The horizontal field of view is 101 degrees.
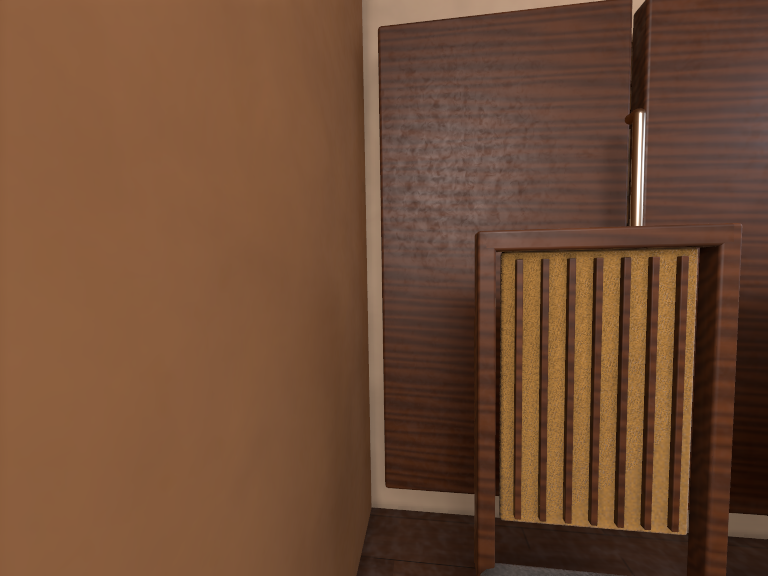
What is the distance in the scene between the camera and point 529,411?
2.611 ft

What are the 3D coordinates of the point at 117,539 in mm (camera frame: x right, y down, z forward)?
(-252, 237, 298)

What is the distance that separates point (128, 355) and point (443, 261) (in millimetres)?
1181

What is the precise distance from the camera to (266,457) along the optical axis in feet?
1.893

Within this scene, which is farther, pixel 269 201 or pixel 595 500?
pixel 595 500

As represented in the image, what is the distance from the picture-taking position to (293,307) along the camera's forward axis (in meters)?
0.702

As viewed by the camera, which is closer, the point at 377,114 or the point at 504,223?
the point at 504,223

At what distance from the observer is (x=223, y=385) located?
456mm

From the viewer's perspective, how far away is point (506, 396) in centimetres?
80.1

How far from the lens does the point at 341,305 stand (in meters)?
1.107

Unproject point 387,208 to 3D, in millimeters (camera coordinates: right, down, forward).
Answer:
(15, -347, 1378)

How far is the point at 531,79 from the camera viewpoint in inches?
50.20

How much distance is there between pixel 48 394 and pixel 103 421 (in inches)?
2.24

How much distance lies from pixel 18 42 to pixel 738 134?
1919 millimetres

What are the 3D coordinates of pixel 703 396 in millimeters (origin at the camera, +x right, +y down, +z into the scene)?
(751, 255, 741)

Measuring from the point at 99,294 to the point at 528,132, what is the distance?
4.795 ft

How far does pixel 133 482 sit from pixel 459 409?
1.269 m

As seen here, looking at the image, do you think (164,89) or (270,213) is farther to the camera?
(270,213)

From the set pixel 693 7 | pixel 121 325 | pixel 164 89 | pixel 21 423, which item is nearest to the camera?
pixel 21 423

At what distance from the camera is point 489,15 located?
1281 mm

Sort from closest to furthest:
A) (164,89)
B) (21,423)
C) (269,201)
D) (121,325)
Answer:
(21,423), (121,325), (164,89), (269,201)

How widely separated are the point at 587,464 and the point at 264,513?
2.476ft

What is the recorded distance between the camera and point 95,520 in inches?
10.95
